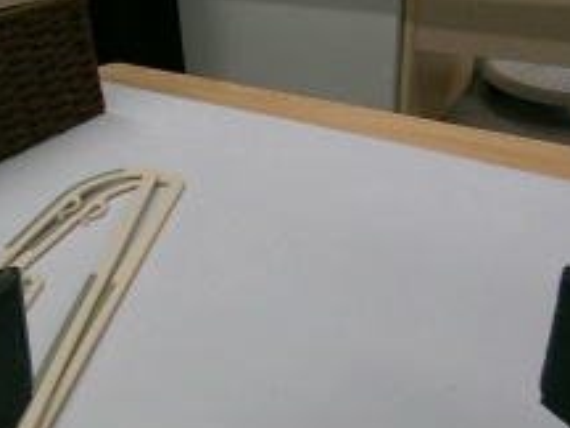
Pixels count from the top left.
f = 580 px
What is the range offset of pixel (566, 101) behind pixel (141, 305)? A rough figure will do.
By about 1.4 m.

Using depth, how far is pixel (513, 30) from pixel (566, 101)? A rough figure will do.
They're about 0.5 m apart.

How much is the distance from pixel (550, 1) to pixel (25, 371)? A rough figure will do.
roughly 1.5 m

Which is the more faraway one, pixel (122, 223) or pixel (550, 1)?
Pixel (550, 1).

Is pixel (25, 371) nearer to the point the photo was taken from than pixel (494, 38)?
yes

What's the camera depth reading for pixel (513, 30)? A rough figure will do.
The camera is 1.4 m from pixel (513, 30).

